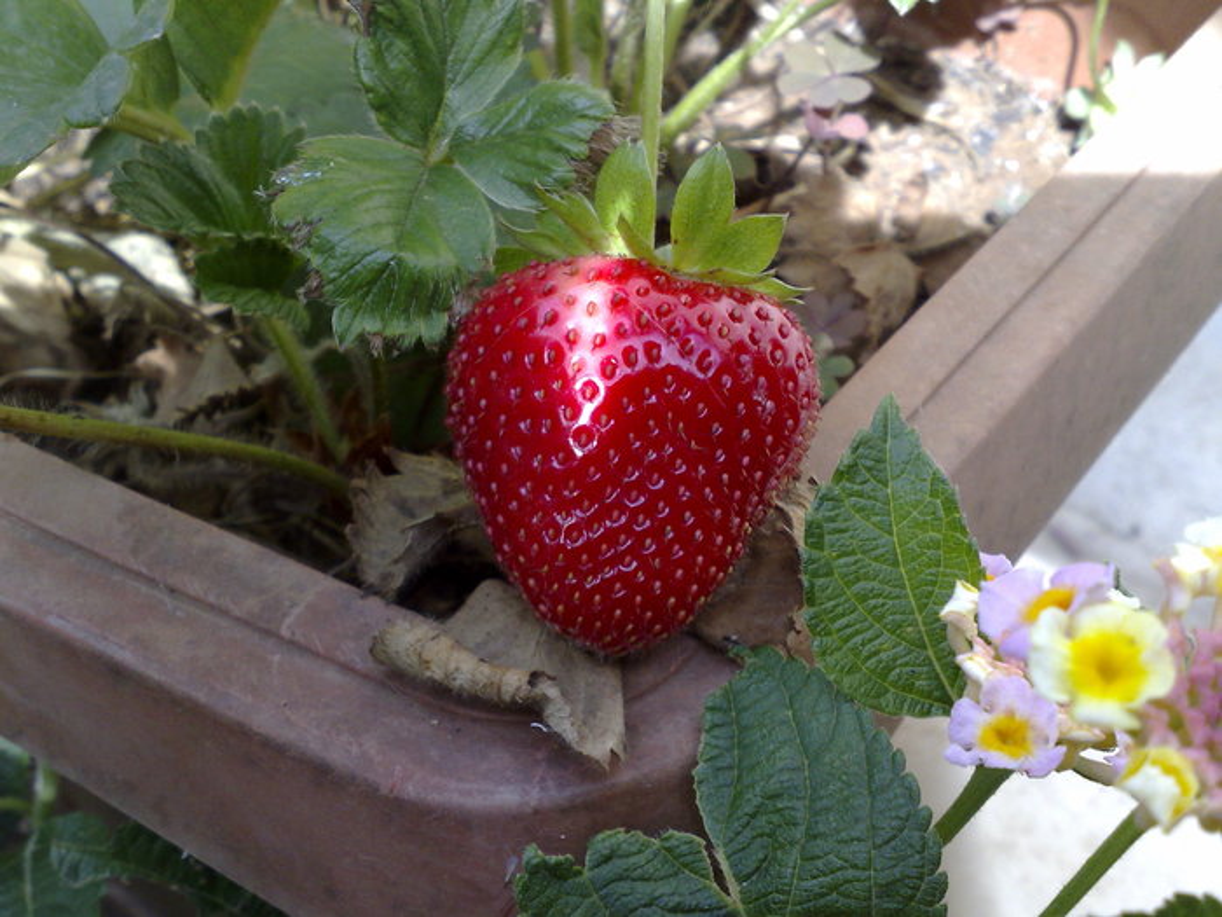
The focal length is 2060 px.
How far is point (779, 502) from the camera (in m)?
0.22
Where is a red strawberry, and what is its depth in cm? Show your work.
Location: (625, 437)
Edge pixels: (601, 650), (646, 266)
Apparent span = √((646 − 601)² + (650 − 266)²) = 387 px
Physical span ≈ 3.9 cm
Depth = focal length × physical span / apparent span = 2060 × 3.9 / 387 = 20.8 cm
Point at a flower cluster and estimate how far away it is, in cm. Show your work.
Location: (1095, 676)
Edge pixels: (948, 631), (1221, 715)
Apparent span = √((1221 − 948)² + (715 − 631)²) = 286 px
Physical span ≈ 2.3 cm
Depth = focal length × physical span / apparent span = 2060 × 2.3 / 286 = 16.6 cm
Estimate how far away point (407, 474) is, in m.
0.23
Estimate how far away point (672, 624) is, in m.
0.21
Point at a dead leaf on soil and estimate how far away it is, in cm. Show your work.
Location: (514, 668)
Edge pixels: (397, 620), (622, 715)
Apparent span = √((622 − 397)² + (715 − 620)²) = 244 px
Physical span ≈ 2.4 cm
Depth = focal length × physical span / apparent span = 2060 × 2.4 / 244 = 20.3 cm
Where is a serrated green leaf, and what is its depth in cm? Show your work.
Location: (887, 572)
Edge pixels: (884, 400), (891, 711)
Apparent span = √((891 − 884)² + (711 − 400)²) = 311 px
Physical span ≈ 3.0 cm
Depth = focal length × physical span / apparent span = 2060 × 3.0 / 311 = 19.9 cm
